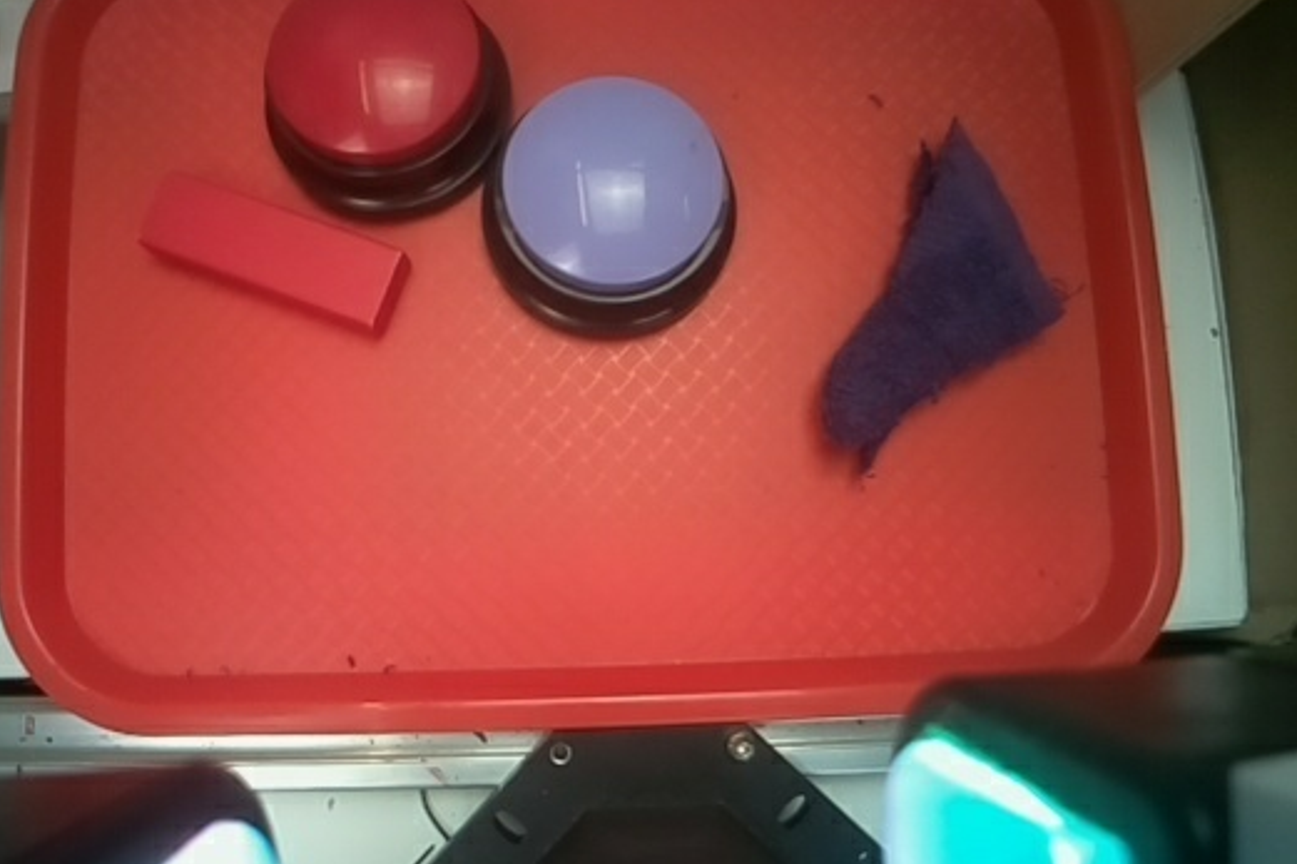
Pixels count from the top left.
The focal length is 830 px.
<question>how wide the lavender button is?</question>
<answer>around 3.1 inches</answer>
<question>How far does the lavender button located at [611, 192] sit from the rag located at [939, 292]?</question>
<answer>around 4.7 inches</answer>
